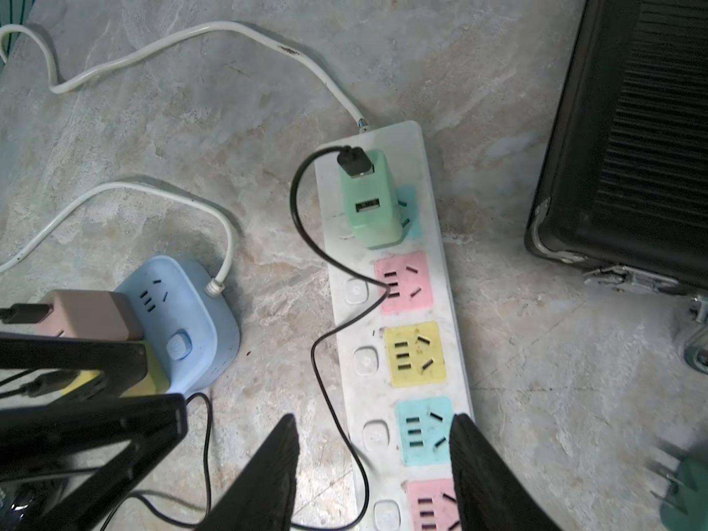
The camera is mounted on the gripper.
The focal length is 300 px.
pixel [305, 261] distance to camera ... 24 cm
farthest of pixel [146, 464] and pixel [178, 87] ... pixel [178, 87]
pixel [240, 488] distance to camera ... 7 cm
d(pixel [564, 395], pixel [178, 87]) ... 40 cm
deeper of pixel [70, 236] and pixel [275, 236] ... pixel [70, 236]
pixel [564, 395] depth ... 19 cm
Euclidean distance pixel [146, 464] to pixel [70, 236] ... 30 cm
